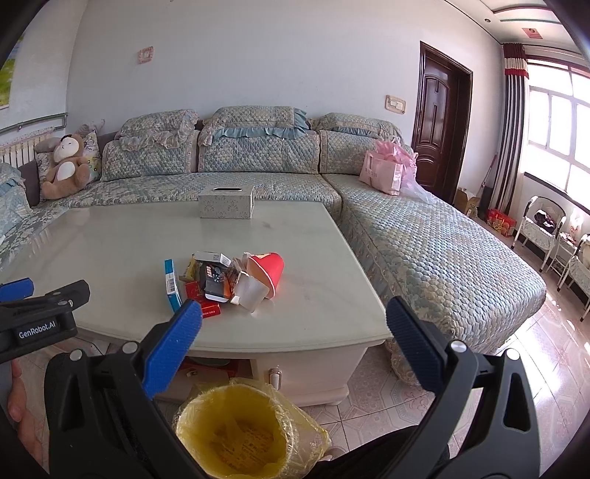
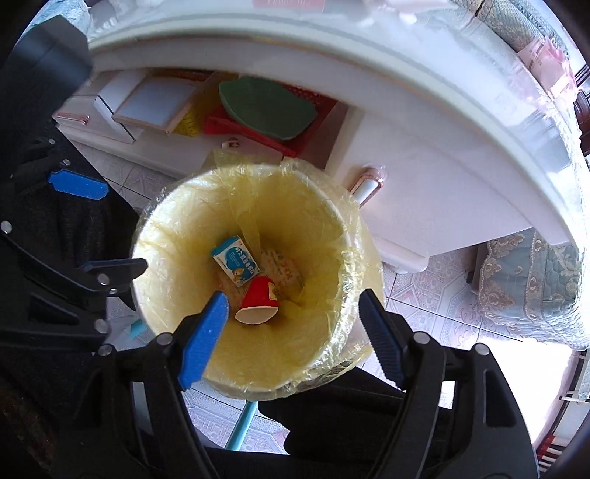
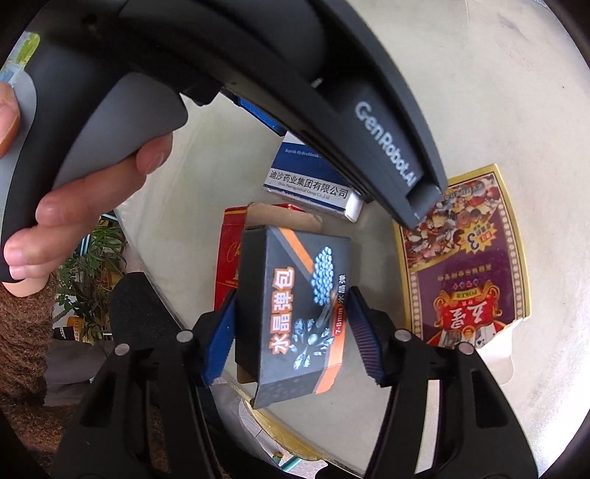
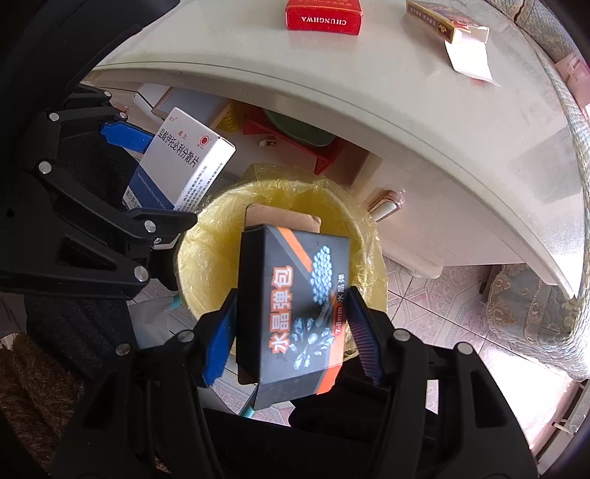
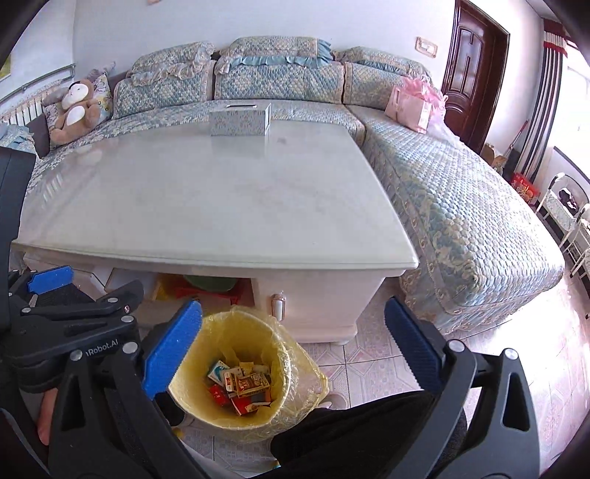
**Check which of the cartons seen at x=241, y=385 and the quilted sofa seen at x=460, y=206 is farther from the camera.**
quilted sofa

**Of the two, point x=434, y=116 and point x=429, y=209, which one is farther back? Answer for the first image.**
point x=434, y=116

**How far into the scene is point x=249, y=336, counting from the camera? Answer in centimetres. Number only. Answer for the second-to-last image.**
9

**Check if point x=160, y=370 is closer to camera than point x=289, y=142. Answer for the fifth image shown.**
Yes

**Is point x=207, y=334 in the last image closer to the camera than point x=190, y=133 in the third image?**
No

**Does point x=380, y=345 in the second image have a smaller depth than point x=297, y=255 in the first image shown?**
Yes

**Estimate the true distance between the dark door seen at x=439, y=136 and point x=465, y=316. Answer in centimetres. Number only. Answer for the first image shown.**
282

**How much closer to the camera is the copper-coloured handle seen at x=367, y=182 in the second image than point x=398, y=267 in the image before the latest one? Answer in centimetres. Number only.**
30

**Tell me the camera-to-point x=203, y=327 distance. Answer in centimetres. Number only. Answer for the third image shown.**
8

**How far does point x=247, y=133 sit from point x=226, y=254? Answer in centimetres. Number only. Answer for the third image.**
12

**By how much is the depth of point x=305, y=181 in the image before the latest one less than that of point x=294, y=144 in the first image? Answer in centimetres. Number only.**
133

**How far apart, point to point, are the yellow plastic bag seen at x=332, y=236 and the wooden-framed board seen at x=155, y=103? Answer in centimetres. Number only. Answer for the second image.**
43

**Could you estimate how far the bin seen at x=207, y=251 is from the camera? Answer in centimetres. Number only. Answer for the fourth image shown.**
33

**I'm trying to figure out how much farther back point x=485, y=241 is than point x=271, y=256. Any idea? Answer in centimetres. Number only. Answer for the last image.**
14

